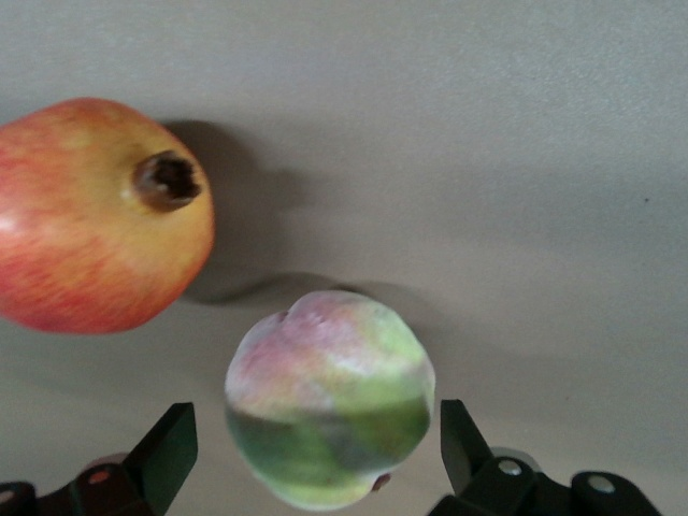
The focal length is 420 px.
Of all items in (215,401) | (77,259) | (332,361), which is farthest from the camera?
(215,401)

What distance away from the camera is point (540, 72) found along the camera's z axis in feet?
0.507

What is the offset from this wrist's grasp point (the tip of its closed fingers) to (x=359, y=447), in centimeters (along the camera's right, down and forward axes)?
(1.5, -0.2, -3.6)

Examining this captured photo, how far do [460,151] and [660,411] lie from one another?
16.2 centimetres

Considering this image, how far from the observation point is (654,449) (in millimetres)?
207

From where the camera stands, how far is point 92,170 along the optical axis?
0.368ft

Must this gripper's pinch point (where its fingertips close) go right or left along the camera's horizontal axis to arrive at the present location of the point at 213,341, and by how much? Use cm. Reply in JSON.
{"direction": "left", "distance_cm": 5.2}

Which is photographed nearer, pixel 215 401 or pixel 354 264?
pixel 354 264

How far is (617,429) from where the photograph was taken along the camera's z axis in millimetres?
204

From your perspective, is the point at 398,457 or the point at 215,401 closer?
the point at 398,457

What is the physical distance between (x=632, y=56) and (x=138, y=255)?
18.4cm

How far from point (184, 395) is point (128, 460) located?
0.313 ft

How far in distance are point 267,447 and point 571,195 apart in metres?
0.150

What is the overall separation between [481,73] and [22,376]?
0.255m

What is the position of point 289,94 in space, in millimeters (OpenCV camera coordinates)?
(-22, -64, 161)

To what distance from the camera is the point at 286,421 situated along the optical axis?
127 millimetres

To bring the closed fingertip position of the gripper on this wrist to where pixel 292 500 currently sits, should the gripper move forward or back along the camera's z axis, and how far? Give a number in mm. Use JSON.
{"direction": "back", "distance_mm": 30}

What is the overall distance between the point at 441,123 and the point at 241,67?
0.080 m

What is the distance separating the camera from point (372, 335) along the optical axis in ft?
0.471

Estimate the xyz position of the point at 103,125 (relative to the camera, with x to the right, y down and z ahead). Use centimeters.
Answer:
(-6.9, -3.8, 11.7)

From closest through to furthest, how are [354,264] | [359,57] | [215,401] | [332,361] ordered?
[332,361]
[359,57]
[354,264]
[215,401]

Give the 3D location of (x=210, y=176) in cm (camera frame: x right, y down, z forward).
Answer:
(-5.7, -3.4, 17.2)

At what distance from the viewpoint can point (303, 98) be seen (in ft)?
0.529

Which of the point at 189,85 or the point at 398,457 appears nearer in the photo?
the point at 398,457

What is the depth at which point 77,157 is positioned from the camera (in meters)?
0.111

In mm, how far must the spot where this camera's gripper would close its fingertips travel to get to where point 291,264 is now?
62

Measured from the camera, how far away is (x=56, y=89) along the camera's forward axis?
16.3 centimetres
